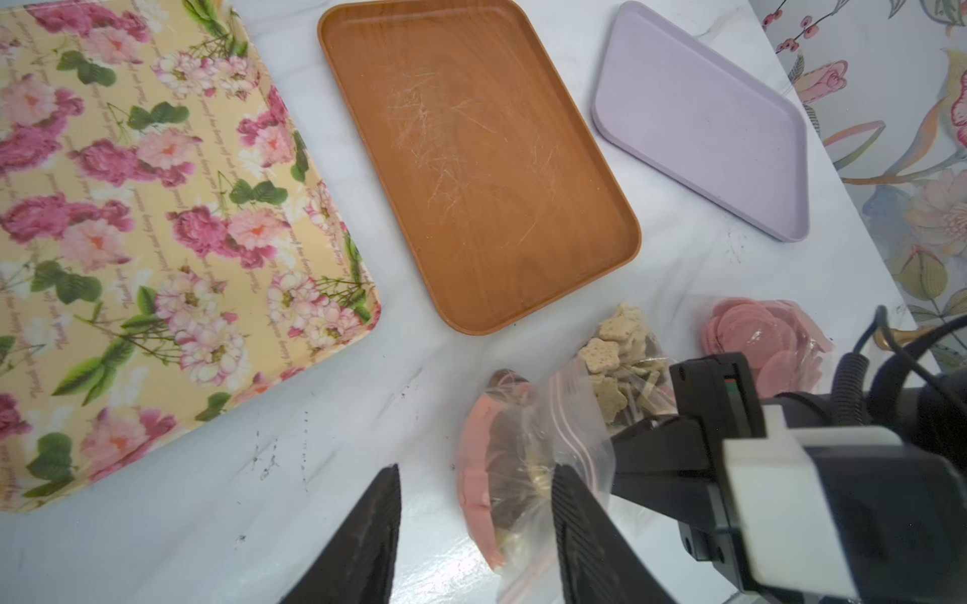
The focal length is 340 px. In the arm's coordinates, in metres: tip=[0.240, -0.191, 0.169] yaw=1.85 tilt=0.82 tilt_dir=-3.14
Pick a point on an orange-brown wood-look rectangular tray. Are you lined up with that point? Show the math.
Orange-brown wood-look rectangular tray: pixel (471, 156)
Where the gripper would land if lowered straight down: (417, 440)
Offset right in the image ≈ 0.037 m
Offset up in the image ≈ 0.224 m
Image right, in the arm's axes = (cos(yaw), sin(yaw)) = (cos(1.85), sin(1.85)) = (-0.276, 0.961)
Image up, in the arm's axes = (-sin(yaw), cos(yaw)) = (-0.961, -0.276)
Move = offset right × image right + offset up × image up = 0.037 × (-0.276, 0.961) + 0.224 × (-0.961, -0.276) = (-0.225, -0.026) m
New position = tip + move = (0.240, -0.191) + (-0.225, -0.026) = (0.015, -0.217) m
Length of the move = √((-0.225)² + (-0.026)²) = 0.226 m
Lined up (within 0.02 m)? 0.226 ≥ 0.02, so no
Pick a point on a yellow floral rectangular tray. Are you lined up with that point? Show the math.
Yellow floral rectangular tray: pixel (156, 210)
Where the gripper would land if lowered straight down: (417, 440)
Offset right in the image ≈ -0.180 m
Offset up in the image ≈ 0.138 m
Image right, in the arm's axes = (cos(yaw), sin(yaw)) = (cos(1.85), sin(1.85)) = (-0.276, 0.961)
Image up, in the arm's axes = (-sin(yaw), cos(yaw)) = (-0.961, -0.276)
Move = offset right × image right + offset up × image up = -0.180 × (-0.276, 0.961) + 0.138 × (-0.961, -0.276) = (-0.083, -0.211) m
New position = tip + move = (0.240, -0.191) + (-0.083, -0.211) = (0.157, -0.402) m
Length of the move = √((-0.083)² + (-0.211)²) = 0.227 m
Lined up (within 0.02 m)? 0.227 ≥ 0.02, so no
